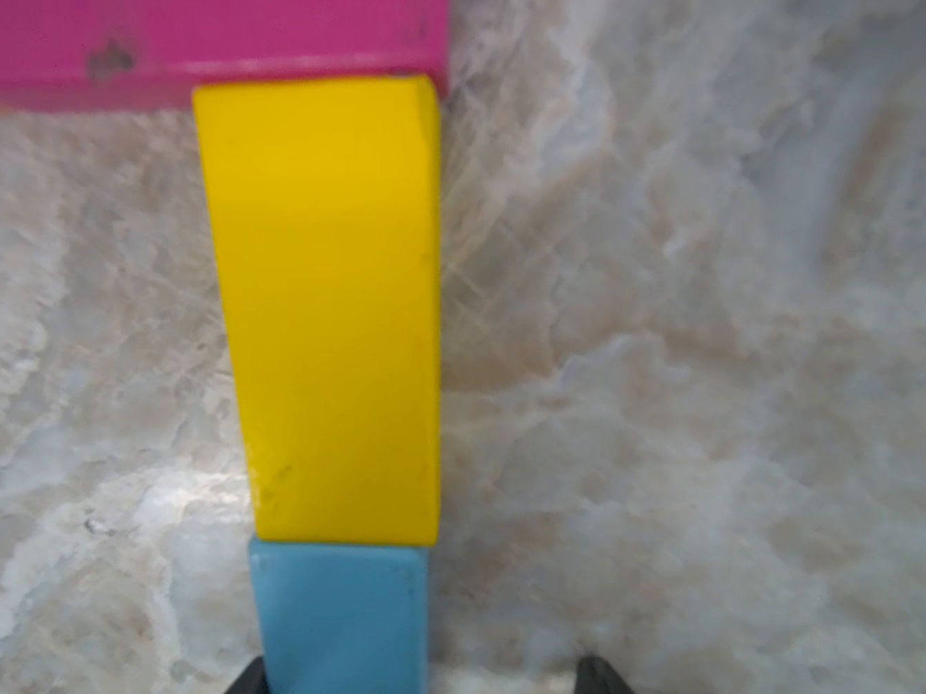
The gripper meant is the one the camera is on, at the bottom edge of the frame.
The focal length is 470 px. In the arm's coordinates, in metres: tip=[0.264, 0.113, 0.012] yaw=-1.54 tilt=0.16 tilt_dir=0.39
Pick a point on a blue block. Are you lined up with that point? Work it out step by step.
Blue block: at (342, 651)
Where the gripper would land: (439, 684)
Error right in the picture ~ -0.016 m
Error up in the picture ~ 0.017 m
Picture right, in the arm's axes = (cos(yaw), sin(yaw)) = (cos(-1.54), sin(-1.54)) = (0.031, -1.000)
Picture up, in the arm's axes = (-sin(yaw), cos(yaw)) = (1.000, 0.031)
Move = error right * picture right + error up * picture up = -0.016 * (0.031, -1.000) + 0.017 * (1.000, 0.031) = (0.017, 0.017) m
Goal = tip + move = (0.264, 0.113) + (0.017, 0.017) = (0.281, 0.130) m
Length of the move = sqrt(0.017**2 + 0.017**2) = 0.024 m
Lined up (within 0.02 m)? 0.024 >= 0.02, so no
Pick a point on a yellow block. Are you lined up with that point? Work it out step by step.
Yellow block: at (333, 304)
Where the gripper would land: (439, 684)
Error right in the picture ~ -0.014 m
Error up in the picture ~ 0.071 m
Picture right, in the arm's axes = (cos(yaw), sin(yaw)) = (cos(-1.54), sin(-1.54)) = (0.031, -1.000)
Picture up, in the arm's axes = (-sin(yaw), cos(yaw)) = (1.000, 0.031)
Move = error right * picture right + error up * picture up = -0.014 * (0.031, -1.000) + 0.071 * (1.000, 0.031) = (0.071, 0.016) m
Goal = tip + move = (0.264, 0.113) + (0.071, 0.016) = (0.335, 0.129) m
Length of the move = sqrt(0.071**2 + 0.016**2) = 0.073 m
Lined up (within 0.02 m)? 0.073 >= 0.02, so no
